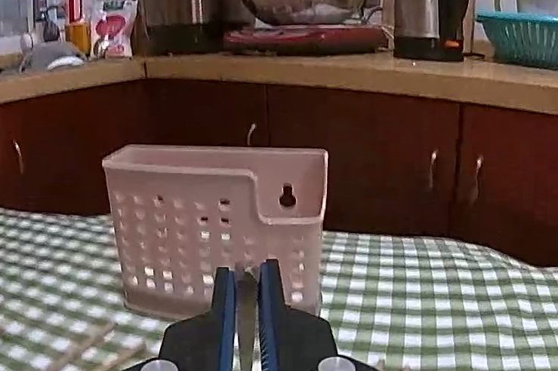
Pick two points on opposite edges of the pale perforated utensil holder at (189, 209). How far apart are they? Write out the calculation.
Physical size ≈ 18.0 cm
Opposite edges: (114, 231), (321, 236)
Apparent size = sqrt((321 - 114)^2 + (236 - 231)^2) = 207 px
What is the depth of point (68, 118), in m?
0.938
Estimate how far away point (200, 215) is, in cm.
37.0
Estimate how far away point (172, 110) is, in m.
1.048
